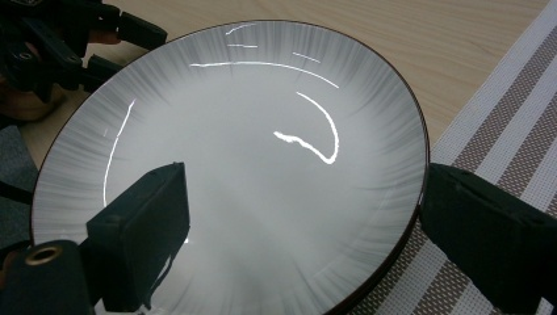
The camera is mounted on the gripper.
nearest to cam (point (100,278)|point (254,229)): point (100,278)
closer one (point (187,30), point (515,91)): point (515,91)
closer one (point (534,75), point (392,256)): point (392,256)
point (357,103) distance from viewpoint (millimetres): 167
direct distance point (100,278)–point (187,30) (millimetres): 289
